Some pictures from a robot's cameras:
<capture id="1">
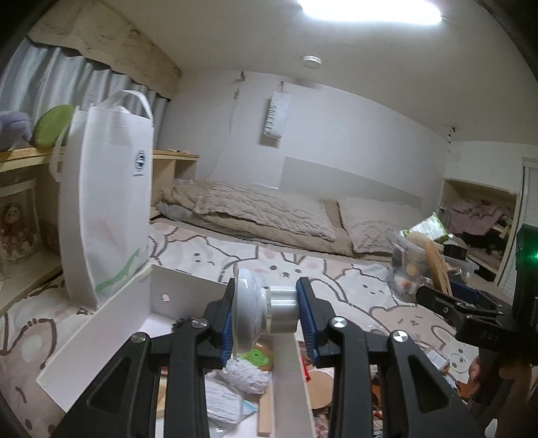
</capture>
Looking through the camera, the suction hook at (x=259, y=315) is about 101 millimeters away.
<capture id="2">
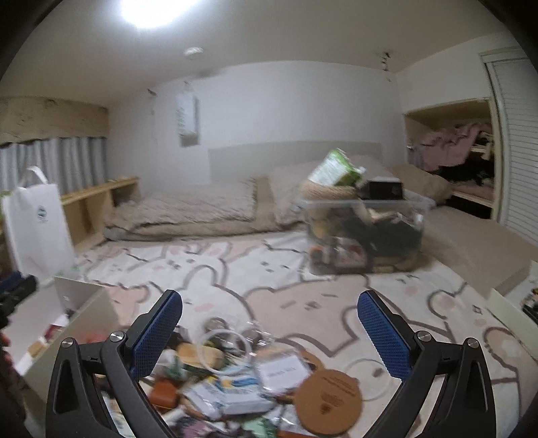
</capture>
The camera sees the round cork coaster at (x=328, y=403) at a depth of 184 millimeters.
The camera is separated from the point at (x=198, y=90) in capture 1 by 1114 millimeters.
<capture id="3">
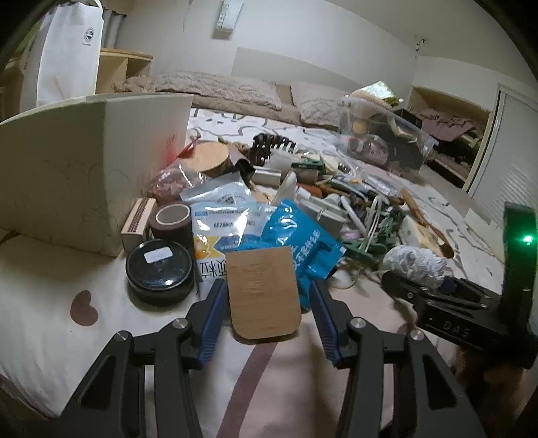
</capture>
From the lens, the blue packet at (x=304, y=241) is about 147 millimeters away.
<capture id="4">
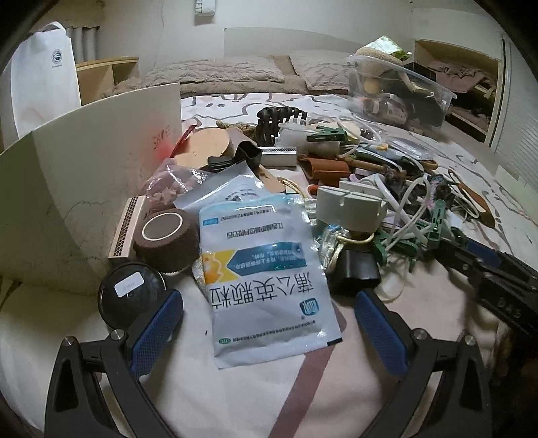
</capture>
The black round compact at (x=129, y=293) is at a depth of 95 millimeters.
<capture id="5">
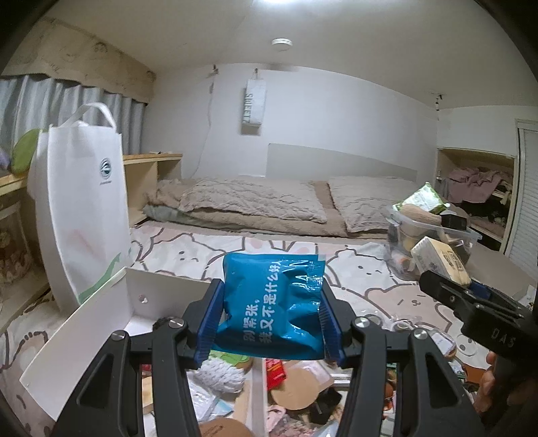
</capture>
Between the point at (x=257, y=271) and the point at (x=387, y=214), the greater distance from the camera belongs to the point at (x=387, y=214).
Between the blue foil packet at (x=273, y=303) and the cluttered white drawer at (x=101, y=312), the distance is 317 millimeters.
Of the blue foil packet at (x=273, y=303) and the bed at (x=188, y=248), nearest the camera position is the blue foil packet.
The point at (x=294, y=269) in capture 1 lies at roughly 695 millimeters from the camera.
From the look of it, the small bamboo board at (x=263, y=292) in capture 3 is 117 millimeters from the camera.
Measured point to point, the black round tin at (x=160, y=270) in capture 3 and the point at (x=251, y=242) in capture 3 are 66 millimeters apart.
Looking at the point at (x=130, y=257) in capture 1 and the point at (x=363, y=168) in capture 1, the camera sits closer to the point at (x=130, y=257) in capture 1.
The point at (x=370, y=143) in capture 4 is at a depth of 247 millimeters.
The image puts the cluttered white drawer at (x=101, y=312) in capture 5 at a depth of 232 millimeters.
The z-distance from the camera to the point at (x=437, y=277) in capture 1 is 140 millimeters.
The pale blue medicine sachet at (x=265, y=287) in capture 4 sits 102 millimeters from the camera.
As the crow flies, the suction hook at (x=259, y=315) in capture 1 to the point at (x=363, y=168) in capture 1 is 1425 millimeters.
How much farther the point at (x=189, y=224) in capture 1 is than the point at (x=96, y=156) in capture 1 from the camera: 635 millimeters.
